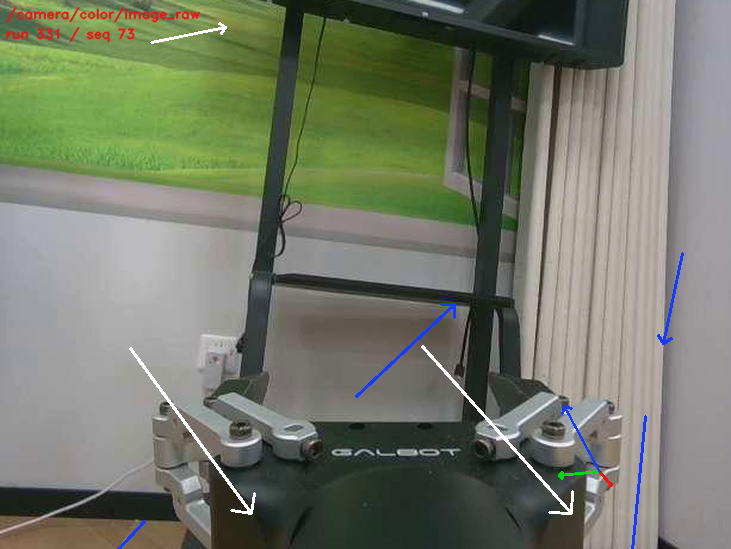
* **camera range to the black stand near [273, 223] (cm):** 99.9
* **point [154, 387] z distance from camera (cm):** 107.5
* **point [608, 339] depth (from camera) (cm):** 112.2
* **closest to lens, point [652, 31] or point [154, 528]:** point [154, 528]
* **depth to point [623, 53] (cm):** 106.7
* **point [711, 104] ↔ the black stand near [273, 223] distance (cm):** 107.6
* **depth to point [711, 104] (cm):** 112.5
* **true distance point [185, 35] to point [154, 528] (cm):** 115.1
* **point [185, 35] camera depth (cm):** 111.6
